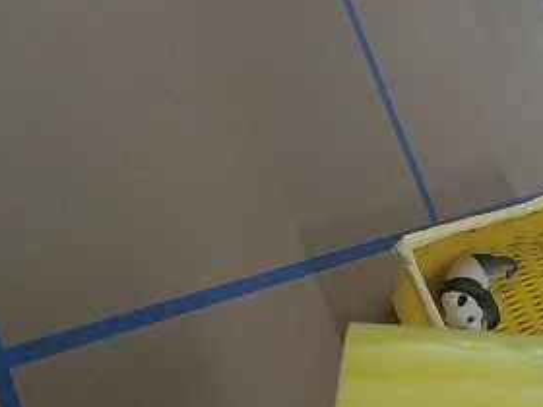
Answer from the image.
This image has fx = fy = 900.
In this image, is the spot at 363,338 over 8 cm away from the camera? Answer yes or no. yes
